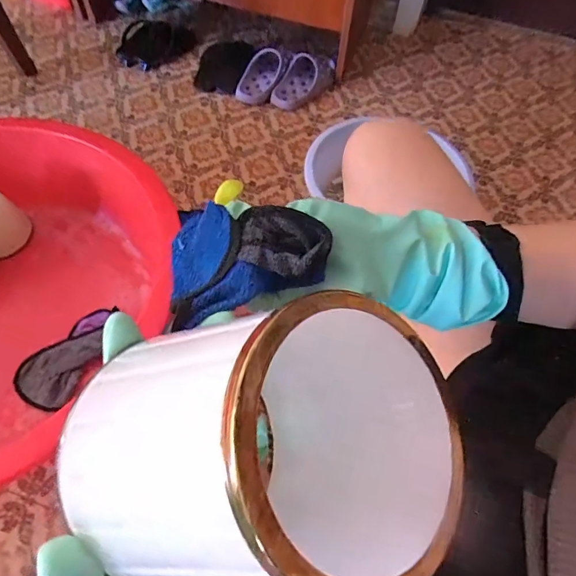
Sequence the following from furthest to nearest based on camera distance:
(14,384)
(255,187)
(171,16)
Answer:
(171,16) → (255,187) → (14,384)

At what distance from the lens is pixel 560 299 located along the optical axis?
0.34 m

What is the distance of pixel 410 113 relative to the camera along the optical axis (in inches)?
50.58

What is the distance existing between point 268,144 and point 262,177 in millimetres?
134

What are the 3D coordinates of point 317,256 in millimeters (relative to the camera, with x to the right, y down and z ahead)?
(18, -19, 274)

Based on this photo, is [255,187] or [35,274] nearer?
[35,274]

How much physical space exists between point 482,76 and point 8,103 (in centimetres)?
146.8

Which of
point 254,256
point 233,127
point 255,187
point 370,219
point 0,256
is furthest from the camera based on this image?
point 233,127

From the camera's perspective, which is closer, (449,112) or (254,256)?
(254,256)

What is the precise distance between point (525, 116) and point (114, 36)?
133.2cm

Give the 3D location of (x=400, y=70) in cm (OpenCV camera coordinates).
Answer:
(36.6, -70.5, 141.2)

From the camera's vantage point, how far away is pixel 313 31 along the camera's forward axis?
1431mm

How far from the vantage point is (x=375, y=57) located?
1.35 m

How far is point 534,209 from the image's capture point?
1.11 m

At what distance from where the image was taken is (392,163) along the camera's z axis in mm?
504

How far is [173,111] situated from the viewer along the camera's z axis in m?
1.21

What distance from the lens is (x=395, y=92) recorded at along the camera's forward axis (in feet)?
4.45

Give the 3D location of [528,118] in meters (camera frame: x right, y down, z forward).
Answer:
(0.749, -0.528, 1.356)

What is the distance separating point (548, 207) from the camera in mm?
1113

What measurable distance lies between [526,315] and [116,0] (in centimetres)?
167.6

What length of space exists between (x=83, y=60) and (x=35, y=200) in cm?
68.5

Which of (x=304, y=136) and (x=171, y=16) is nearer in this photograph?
(x=304, y=136)

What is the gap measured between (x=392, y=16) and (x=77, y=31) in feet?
3.34
